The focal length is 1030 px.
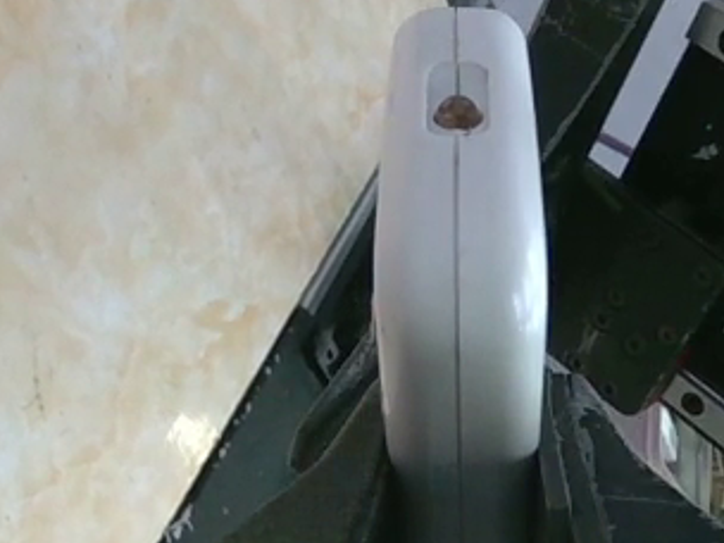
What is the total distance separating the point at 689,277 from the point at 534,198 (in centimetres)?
12.5

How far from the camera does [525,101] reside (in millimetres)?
114

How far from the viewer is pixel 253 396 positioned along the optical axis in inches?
20.96

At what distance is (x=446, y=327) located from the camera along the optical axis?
0.100m

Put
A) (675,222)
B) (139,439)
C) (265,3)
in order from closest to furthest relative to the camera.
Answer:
1. (675,222)
2. (139,439)
3. (265,3)

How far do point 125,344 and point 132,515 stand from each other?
0.240 feet

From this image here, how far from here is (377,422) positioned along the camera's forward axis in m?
0.129

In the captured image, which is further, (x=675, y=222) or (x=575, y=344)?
(x=575, y=344)

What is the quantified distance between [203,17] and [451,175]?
0.455 meters

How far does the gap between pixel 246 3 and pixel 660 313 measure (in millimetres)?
396

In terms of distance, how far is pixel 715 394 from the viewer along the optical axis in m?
0.231

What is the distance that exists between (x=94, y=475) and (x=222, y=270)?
127 millimetres

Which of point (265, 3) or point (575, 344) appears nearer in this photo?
point (575, 344)

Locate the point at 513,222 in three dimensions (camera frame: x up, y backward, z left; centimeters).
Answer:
(0.5, -10.1, -1.5)

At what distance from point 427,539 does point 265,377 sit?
1.413ft

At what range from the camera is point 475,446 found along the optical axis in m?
0.108

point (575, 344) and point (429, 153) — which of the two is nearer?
point (429, 153)

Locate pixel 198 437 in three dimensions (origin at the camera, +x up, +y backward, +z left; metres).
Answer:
(-0.077, -0.494, 0.074)

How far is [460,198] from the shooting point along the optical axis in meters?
0.102

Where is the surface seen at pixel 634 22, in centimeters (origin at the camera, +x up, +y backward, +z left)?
(4.9, -19.9, -5.4)

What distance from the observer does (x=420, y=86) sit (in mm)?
115

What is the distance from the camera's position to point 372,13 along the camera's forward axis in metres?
0.688

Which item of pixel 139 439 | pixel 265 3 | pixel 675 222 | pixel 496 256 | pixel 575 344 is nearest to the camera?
pixel 496 256
